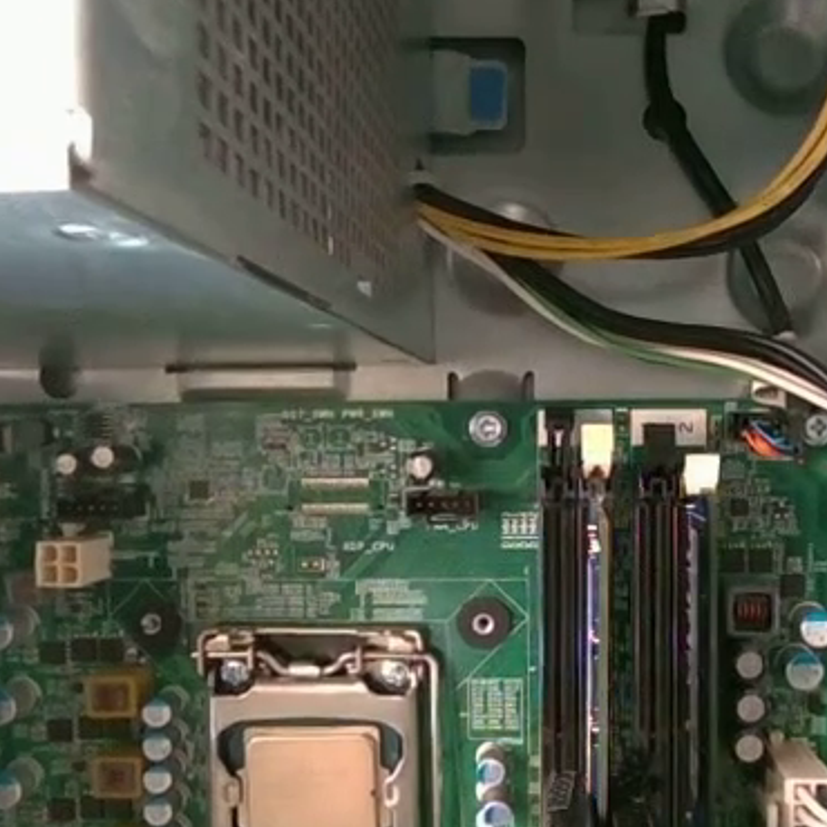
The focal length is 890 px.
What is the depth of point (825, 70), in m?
0.20
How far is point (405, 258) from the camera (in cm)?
17.1
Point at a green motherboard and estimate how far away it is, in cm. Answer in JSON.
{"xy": [186, 664], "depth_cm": 19.8}
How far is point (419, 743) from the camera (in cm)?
19.7
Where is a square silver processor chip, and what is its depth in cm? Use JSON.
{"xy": [311, 792], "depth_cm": 19.4}
